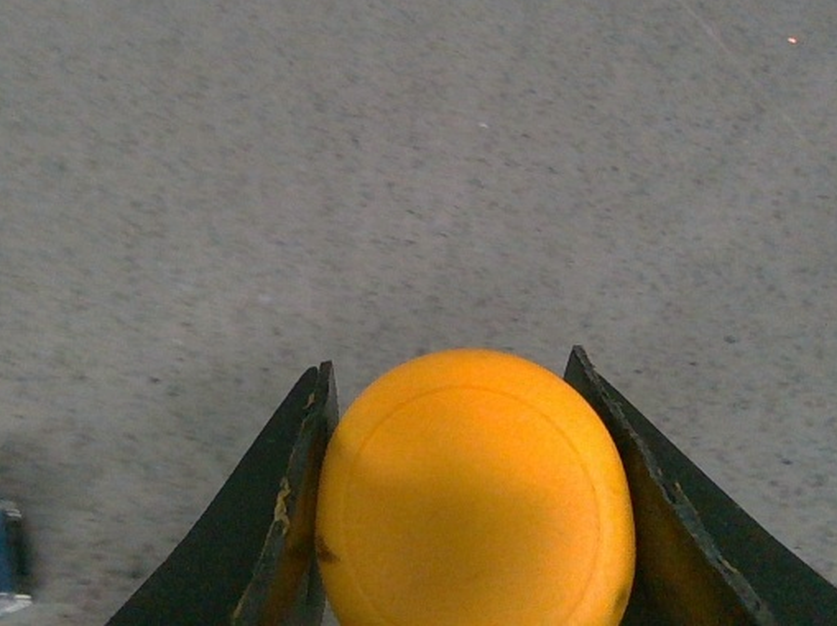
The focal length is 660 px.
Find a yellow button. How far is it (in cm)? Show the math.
Location: (476, 506)
Edges: (321, 487), (627, 487)
Size in the image = 627 - 321 = 306 px
Real size ≈ 3.5 cm
Depth = focal length × real size / size in the image = 660 × 3.5 / 306 = 7.5 cm
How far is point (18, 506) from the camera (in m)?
0.215
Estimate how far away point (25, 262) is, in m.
0.269
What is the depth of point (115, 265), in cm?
27.1
